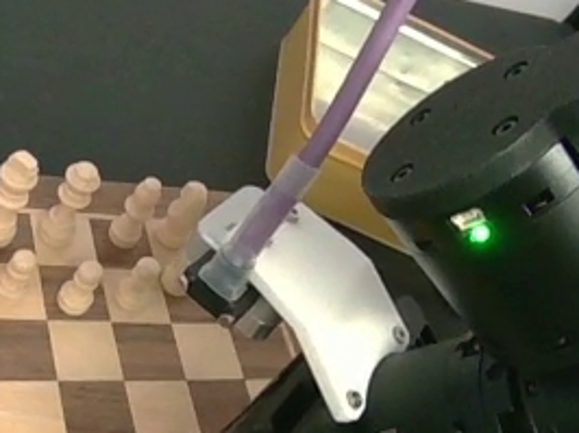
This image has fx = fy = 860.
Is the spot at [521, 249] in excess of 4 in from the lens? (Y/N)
Y
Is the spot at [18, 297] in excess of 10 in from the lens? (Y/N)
Y
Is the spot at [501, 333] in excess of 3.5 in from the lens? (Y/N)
Y
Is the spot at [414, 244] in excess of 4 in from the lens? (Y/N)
Y
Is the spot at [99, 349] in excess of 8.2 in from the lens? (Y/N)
Y
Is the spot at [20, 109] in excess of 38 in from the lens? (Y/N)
N
